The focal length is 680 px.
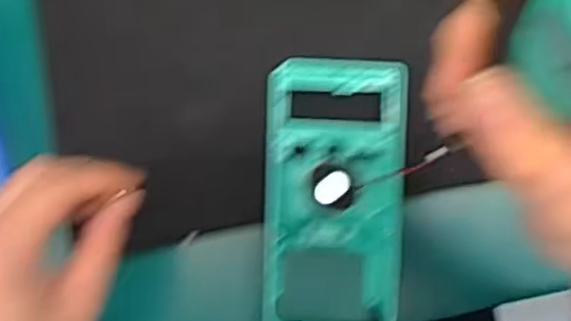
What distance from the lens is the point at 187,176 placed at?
18.41 inches

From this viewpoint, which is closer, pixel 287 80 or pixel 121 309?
pixel 287 80

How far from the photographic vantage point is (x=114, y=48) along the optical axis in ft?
1.490

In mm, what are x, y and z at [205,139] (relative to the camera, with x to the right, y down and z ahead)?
(-56, -14, 473)

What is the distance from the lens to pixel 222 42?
477mm

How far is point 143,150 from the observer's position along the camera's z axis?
460mm

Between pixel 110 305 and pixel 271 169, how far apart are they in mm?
170

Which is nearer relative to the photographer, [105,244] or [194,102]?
[105,244]

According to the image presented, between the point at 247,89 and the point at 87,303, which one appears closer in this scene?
the point at 87,303

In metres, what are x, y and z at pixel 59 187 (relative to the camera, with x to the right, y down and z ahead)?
(-0.111, 0.013, 0.331)

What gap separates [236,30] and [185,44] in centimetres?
3.8

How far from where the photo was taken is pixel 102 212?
13.46 inches

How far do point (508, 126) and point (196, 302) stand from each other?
375 mm

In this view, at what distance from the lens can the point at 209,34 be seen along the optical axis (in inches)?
18.68

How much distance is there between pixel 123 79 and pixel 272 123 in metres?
0.107

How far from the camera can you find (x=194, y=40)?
472mm

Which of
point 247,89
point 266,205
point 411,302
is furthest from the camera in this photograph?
point 411,302

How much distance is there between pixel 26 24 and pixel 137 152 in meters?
0.118

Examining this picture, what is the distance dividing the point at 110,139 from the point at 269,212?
0.119 m

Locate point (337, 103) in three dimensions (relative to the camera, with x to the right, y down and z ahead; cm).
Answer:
(3.4, -3.7, 44.2)

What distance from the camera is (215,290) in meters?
0.533

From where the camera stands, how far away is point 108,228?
1.131ft

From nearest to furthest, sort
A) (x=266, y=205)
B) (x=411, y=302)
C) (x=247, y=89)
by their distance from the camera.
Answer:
(x=266, y=205) → (x=247, y=89) → (x=411, y=302)
